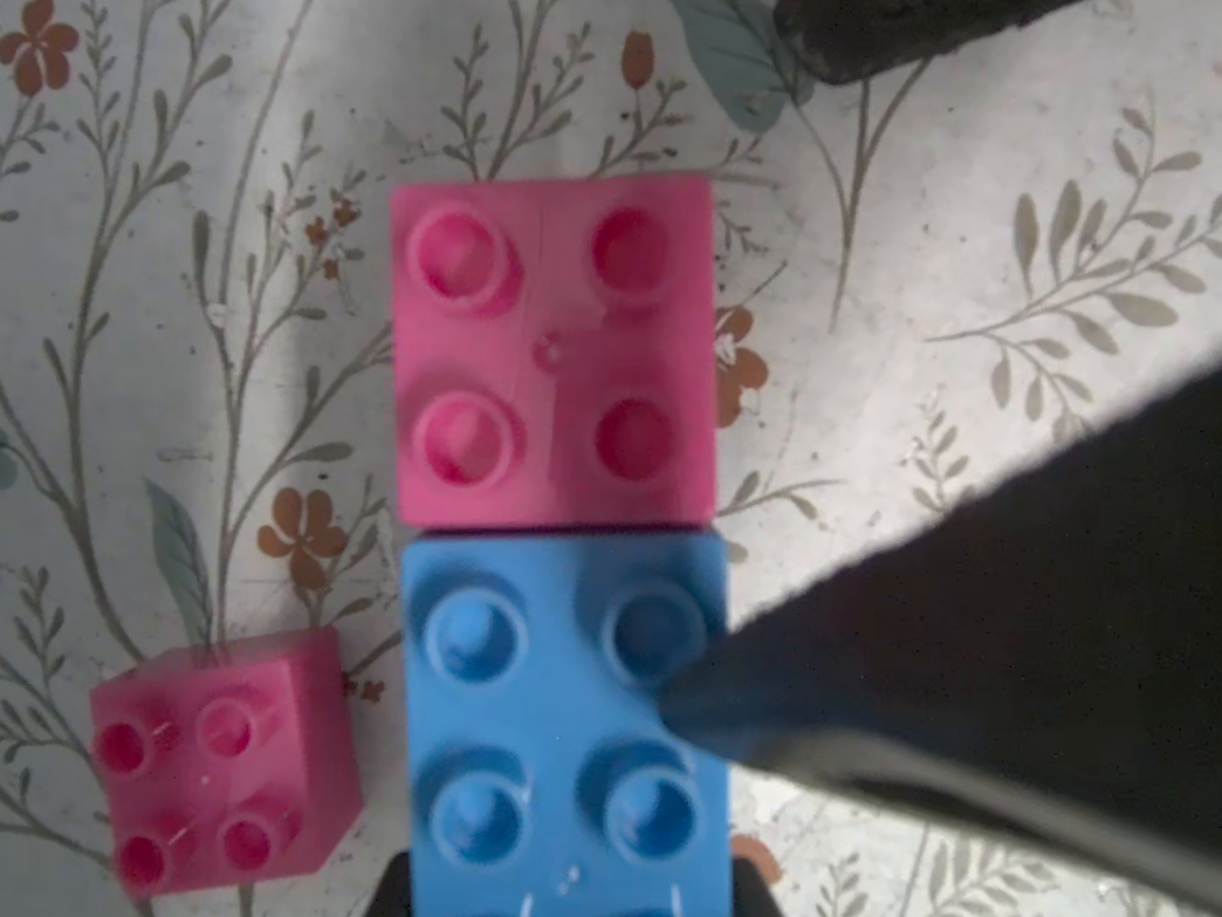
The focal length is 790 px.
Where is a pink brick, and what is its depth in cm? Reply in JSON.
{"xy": [555, 281], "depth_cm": 7.7}
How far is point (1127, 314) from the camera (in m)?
0.13
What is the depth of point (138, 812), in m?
0.12
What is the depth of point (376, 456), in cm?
13.6
